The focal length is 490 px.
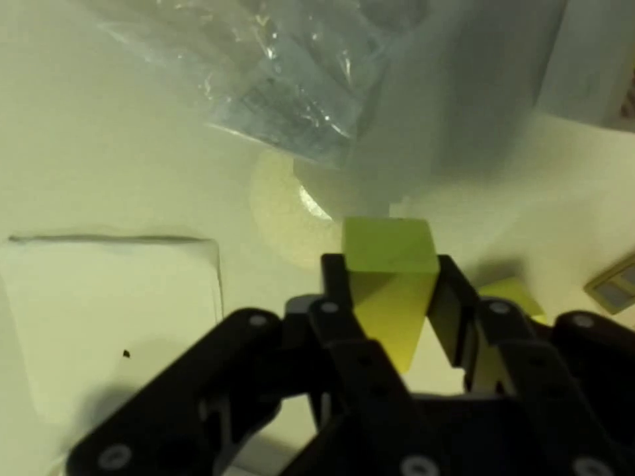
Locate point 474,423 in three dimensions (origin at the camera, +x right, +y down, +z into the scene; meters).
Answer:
(0.029, 0.034, 0.091)

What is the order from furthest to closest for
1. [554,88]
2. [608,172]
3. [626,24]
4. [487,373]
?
1. [608,172]
2. [554,88]
3. [626,24]
4. [487,373]

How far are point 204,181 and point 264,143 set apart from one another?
3.6 centimetres

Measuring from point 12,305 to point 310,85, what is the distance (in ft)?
0.678

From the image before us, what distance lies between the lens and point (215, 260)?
0.824 feet

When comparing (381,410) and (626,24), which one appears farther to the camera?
(626,24)

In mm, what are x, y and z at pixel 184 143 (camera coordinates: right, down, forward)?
(-64, -46, 232)

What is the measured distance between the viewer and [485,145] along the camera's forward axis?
0.226 m

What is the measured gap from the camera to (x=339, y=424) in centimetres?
8.7

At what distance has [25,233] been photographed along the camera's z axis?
0.252m

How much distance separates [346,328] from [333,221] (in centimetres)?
12.8

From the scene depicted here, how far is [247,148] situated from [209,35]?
0.052 m

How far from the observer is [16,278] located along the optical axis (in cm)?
26.0

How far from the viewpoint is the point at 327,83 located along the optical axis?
217mm

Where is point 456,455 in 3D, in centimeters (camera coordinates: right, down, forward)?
(2.3, 3.6, 8.2)

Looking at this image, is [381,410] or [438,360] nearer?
[381,410]

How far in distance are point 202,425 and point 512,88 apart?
7.67 inches

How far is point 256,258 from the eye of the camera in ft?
0.827

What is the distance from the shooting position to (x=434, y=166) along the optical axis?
0.231 m

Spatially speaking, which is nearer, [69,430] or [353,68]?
[353,68]

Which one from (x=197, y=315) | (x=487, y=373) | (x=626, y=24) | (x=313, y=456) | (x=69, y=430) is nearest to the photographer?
(x=313, y=456)

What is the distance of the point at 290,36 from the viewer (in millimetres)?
210

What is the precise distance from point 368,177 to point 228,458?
0.519 ft
